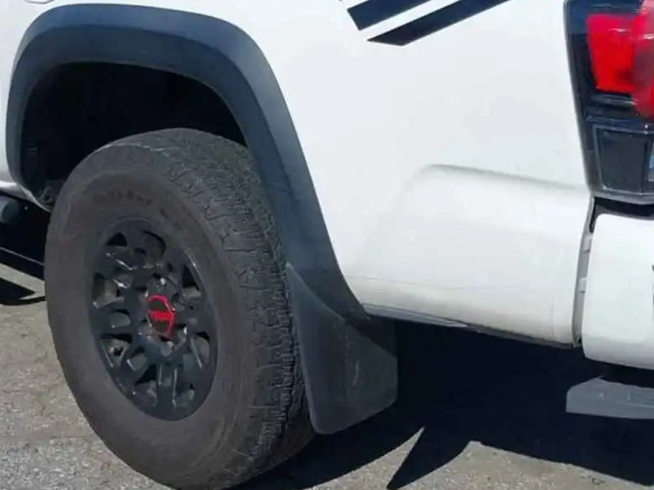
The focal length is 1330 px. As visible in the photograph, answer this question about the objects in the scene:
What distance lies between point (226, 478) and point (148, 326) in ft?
1.43

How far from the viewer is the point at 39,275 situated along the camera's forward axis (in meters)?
5.10

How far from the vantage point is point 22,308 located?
4.74 metres

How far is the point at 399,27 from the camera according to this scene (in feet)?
8.89

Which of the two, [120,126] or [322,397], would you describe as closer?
[322,397]

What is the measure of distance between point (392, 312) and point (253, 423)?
1.57ft

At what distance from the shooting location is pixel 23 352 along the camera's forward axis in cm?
436

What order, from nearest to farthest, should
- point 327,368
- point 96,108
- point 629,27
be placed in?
point 629,27
point 327,368
point 96,108

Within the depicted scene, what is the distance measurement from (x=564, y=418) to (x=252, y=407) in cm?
119

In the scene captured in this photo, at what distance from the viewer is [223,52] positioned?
9.85ft

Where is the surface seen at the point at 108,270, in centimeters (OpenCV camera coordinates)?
(-57, 7, 351)

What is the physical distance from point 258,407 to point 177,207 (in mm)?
508

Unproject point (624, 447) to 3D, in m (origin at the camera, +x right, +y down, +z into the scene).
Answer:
(0.83, 0.56, 3.81)

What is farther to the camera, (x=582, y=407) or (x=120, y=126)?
(x=120, y=126)

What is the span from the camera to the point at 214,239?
3111mm

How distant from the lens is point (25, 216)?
545 cm

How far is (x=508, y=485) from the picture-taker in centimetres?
359

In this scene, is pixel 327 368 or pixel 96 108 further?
pixel 96 108

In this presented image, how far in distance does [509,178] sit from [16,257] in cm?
305

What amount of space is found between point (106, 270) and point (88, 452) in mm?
543

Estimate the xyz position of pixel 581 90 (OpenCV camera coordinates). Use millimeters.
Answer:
(482, -293, 2518)

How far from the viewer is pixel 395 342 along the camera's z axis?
10.7 ft

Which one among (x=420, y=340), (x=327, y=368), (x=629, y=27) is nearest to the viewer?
(x=629, y=27)
